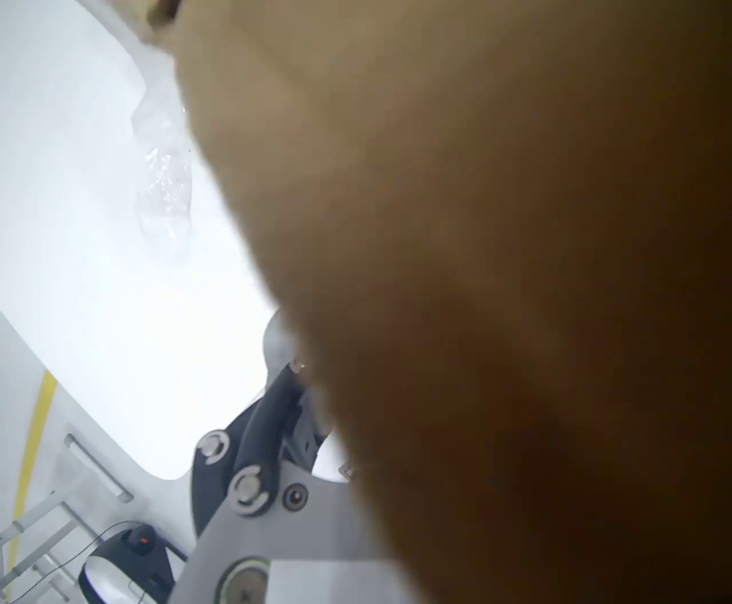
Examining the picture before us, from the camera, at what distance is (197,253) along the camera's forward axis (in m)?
0.235

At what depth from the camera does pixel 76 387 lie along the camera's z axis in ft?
1.013

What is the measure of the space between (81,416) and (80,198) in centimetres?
164.5

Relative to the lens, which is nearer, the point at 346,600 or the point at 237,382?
the point at 346,600

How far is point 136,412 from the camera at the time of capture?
0.970 ft

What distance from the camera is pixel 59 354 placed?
30.2 cm

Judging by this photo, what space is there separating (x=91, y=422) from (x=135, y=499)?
46.0cm

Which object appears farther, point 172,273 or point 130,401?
point 130,401

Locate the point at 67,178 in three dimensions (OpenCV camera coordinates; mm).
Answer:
(-286, -123, 245)

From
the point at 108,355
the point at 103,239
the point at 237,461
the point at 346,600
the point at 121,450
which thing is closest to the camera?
the point at 346,600

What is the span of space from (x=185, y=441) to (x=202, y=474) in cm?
29.3

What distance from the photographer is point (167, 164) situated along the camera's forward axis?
0.221 meters

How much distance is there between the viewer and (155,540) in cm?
127.6

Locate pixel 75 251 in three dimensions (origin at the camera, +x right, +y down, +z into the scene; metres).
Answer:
(-0.290, -0.053, 0.263)

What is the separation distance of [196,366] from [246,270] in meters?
0.116

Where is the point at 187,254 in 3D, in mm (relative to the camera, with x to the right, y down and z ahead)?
(-150, -43, 237)

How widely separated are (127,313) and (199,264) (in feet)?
0.351

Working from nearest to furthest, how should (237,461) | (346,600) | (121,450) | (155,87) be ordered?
(346,600) → (237,461) → (155,87) → (121,450)

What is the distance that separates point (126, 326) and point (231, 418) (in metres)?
0.144

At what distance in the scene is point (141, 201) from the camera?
0.234 m

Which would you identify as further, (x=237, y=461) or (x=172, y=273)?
(x=172, y=273)

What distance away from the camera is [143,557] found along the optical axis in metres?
1.184

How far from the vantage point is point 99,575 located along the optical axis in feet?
3.467
